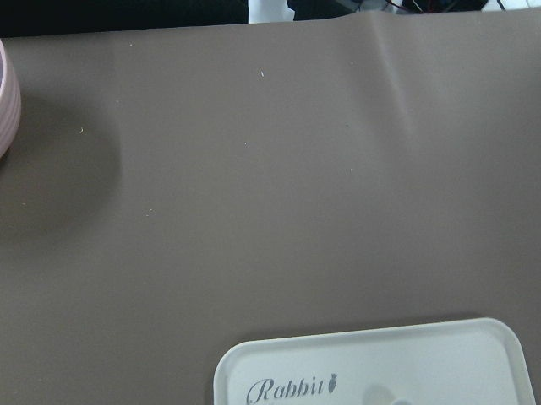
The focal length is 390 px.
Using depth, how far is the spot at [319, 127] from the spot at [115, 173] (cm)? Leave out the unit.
23.3
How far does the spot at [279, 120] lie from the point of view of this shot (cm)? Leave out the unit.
45.9
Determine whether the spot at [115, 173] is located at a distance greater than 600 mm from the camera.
No.
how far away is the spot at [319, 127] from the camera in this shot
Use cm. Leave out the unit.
46.1
